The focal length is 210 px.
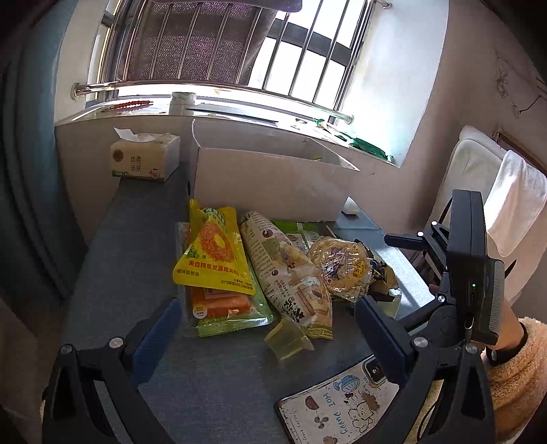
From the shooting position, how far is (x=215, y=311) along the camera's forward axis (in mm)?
180

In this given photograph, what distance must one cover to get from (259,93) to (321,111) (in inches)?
14.24

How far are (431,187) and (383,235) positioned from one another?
2.300 feet

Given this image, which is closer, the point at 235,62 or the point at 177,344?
the point at 177,344

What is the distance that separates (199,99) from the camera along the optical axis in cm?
79.6

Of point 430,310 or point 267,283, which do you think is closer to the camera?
point 430,310

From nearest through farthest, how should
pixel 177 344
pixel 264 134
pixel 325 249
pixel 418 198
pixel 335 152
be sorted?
pixel 177 344, pixel 325 249, pixel 264 134, pixel 335 152, pixel 418 198

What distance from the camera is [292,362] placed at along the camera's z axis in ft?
0.595

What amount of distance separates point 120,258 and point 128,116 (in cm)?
37.5

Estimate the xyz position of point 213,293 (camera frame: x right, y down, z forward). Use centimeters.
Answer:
(-5.3, 5.3, 18.8)

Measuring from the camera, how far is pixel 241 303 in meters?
0.193

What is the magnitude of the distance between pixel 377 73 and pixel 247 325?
3.832 feet

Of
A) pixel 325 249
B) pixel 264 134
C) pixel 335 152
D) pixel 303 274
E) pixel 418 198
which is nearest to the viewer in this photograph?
pixel 303 274

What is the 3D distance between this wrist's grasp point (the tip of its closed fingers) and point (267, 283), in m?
0.094

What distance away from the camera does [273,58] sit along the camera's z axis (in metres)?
0.672

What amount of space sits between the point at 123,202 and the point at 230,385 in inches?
12.84

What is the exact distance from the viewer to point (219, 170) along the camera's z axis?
0.259 meters

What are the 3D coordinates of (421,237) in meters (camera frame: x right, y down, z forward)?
(0.180, 0.001, 0.202)

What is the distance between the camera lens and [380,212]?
0.821m

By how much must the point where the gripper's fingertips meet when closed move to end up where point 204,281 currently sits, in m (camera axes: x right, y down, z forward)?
(-0.058, 0.005, 0.050)

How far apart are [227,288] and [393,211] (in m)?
0.907

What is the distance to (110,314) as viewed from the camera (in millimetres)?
159

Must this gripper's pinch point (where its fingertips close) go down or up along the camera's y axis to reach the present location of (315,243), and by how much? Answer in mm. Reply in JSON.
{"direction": "up", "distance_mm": 26}

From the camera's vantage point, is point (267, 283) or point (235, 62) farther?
point (235, 62)

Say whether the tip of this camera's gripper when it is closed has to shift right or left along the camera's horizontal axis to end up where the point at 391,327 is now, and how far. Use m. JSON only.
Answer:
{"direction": "right", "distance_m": 0.054}

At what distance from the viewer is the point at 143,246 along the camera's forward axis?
242 millimetres

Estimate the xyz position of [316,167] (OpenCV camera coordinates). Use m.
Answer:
(0.074, -0.109, 0.312)
